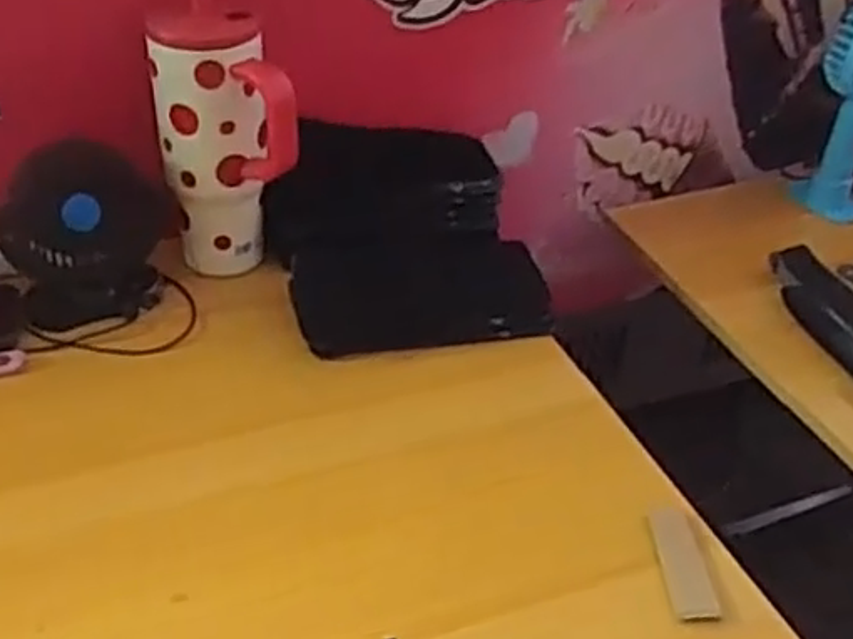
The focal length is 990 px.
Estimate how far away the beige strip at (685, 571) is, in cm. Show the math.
Edge pixels: (666, 508), (701, 620)
Actual span ≈ 7.3 cm
Span in the image = √((701 − 666)² + (620 − 508)²) = 117 px
Distance from the camera = focal length × actual span / span in the image = 990 × 7.3 / 117 = 61.8 cm
